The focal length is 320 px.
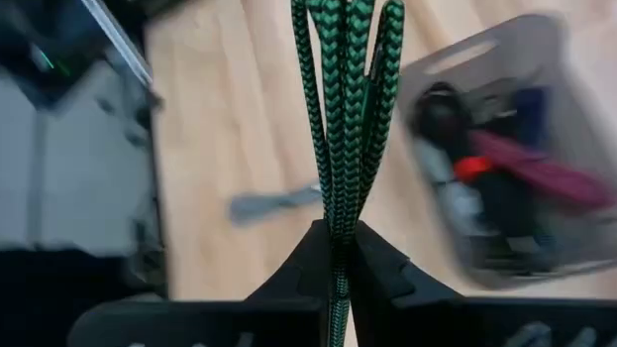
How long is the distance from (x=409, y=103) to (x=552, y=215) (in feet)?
0.567

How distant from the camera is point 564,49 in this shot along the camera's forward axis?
0.312 metres

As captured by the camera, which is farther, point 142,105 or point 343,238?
point 142,105

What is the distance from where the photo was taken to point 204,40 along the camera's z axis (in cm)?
51.5

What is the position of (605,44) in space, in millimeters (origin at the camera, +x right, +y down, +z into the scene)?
(277, -120, 299)

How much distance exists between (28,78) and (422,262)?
756 millimetres

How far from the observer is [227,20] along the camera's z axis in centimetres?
50.4

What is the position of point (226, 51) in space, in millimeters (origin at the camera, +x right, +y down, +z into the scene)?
(-125, -186, 490)

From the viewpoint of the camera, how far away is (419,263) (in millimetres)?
319

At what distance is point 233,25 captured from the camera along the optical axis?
0.497 metres

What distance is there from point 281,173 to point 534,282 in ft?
0.918

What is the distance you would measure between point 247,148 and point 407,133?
0.681ft

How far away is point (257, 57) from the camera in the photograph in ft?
1.517

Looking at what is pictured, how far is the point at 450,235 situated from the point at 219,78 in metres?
0.379

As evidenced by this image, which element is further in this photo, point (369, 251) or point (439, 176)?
point (439, 176)

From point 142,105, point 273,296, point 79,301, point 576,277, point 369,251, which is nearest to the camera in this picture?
point 273,296

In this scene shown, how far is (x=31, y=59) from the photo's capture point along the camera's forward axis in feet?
1.984

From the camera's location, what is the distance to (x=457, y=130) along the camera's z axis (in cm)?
29.2

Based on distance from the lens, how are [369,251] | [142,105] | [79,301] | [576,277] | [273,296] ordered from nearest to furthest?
[273,296] < [369,251] < [576,277] < [79,301] < [142,105]

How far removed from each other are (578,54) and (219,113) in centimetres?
42.0

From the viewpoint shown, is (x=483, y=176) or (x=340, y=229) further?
(x=483, y=176)

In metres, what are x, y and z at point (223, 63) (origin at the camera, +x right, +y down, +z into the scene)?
(-0.128, -0.165, 0.487)

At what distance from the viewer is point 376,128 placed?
0.259 feet
